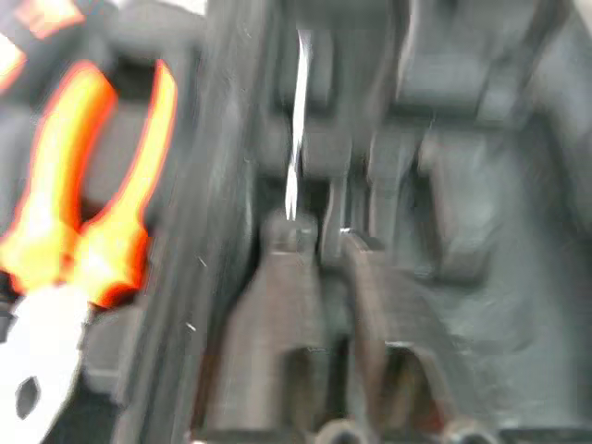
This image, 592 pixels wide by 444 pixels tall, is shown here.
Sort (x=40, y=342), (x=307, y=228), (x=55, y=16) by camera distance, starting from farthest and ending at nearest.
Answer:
(x=55, y=16) → (x=307, y=228) → (x=40, y=342)

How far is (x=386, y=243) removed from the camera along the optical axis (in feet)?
0.386

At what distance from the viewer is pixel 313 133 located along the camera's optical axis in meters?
0.132

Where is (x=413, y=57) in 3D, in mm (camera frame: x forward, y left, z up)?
(147, -47, 68)

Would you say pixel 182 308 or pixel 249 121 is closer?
pixel 182 308

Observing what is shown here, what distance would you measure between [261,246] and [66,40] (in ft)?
0.398

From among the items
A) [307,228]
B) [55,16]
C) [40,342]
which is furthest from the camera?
[55,16]

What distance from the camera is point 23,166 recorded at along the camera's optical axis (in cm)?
12.3

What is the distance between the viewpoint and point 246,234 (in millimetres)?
117

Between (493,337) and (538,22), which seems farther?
(538,22)

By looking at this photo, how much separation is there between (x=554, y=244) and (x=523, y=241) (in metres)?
0.011

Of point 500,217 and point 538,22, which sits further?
point 538,22

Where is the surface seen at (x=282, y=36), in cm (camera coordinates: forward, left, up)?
(15.8, 0.6, 8.2)

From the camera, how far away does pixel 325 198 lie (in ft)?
0.416

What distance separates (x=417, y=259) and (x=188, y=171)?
81 millimetres

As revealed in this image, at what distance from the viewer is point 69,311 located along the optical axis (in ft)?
0.342

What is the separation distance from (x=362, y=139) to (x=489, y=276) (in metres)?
0.067

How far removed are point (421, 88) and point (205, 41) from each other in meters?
0.090

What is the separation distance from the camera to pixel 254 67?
0.139 m

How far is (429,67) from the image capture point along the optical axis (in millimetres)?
145

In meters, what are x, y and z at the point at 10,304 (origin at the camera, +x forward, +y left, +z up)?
(0.109, 0.086, -0.024)

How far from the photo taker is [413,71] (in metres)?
0.145

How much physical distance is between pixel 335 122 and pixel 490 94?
0.218 feet
